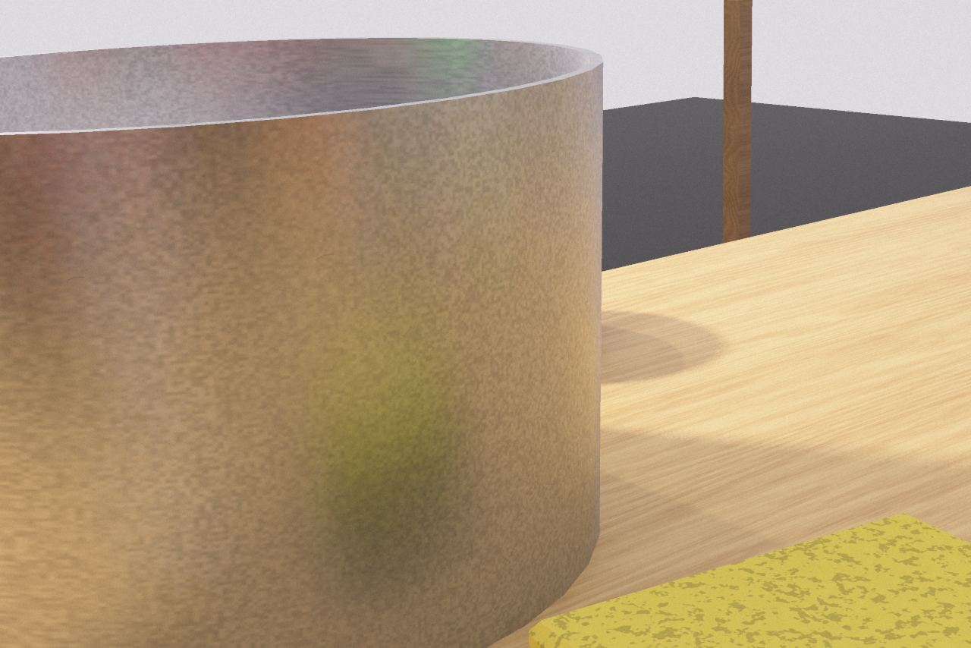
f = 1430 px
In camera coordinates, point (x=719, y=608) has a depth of 23.9 centimeters.
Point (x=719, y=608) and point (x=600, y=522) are 12.2 centimeters apart.
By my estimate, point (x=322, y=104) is 43.1 centimeters from the camera.
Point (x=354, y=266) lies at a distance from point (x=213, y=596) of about 6.7 centimeters.
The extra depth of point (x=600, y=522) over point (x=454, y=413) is 8.0 centimeters.
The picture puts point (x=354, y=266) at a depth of 26.0 centimeters.
